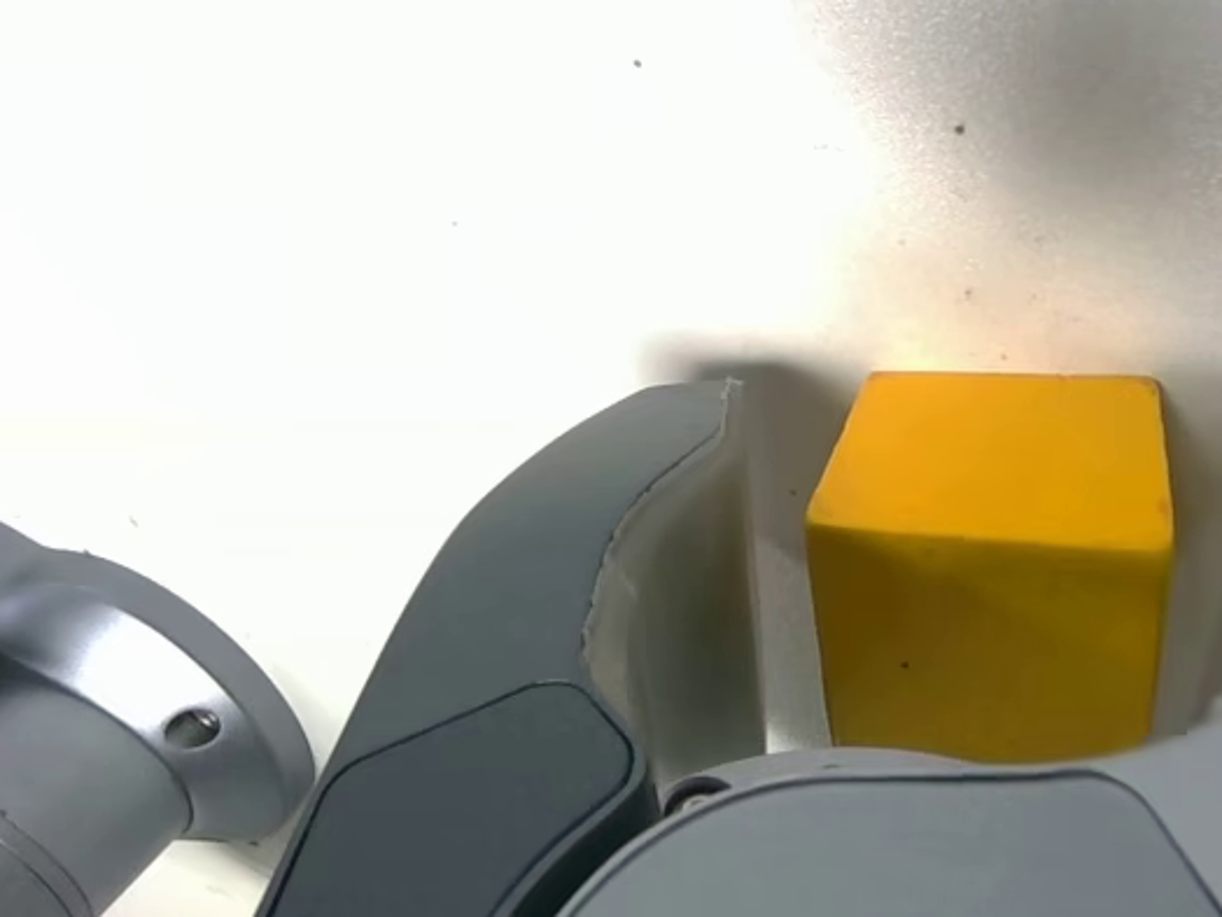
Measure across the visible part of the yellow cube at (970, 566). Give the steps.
True size ≈ 4.0 cm
Endpoints: (811, 563), (1172, 571)
Size in pixels = √((1172 − 811)² + (571 − 563)²) = 361 px
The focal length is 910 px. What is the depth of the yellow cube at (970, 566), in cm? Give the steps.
Depth = focal length × true size ÷ size in pixels = 910 × 4.0 ÷ 361 = 10.1 cm
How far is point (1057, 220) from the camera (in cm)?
11.7
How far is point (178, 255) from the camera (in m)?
0.17
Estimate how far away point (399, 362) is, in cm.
16.8
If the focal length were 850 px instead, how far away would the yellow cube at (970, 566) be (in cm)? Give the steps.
Depth = focal length × true size ÷ size in pixels = 850 × 4.0 ÷ 361 = 9.4 cm
